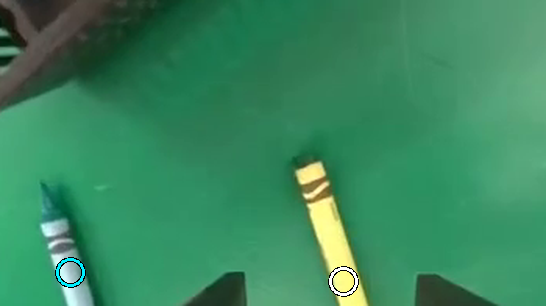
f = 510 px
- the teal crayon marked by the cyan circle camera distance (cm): 17.8
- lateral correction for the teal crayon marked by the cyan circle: left
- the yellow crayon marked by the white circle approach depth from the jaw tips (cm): 4.5
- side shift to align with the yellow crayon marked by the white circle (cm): right by 0.8
